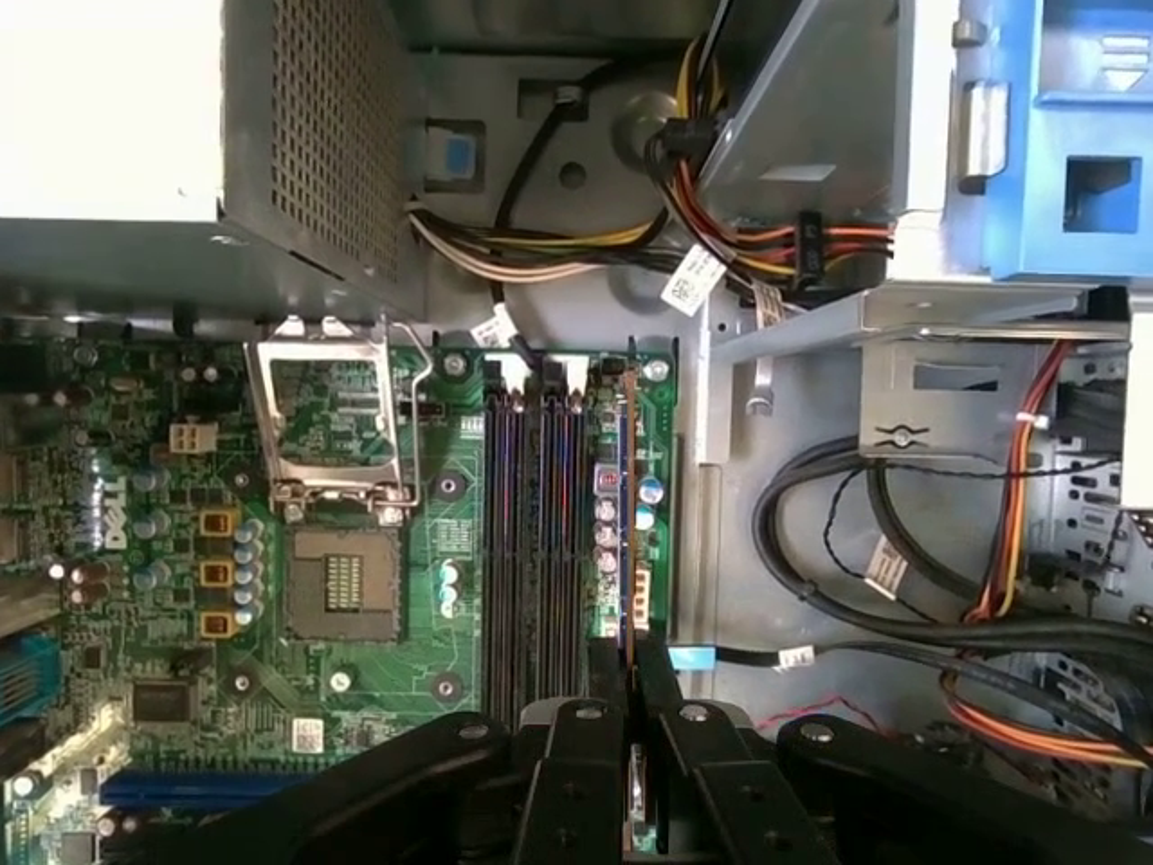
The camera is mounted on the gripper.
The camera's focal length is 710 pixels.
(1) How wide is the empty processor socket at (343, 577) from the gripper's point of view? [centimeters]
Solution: 4 cm
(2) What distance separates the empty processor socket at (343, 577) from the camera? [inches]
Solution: 10 in
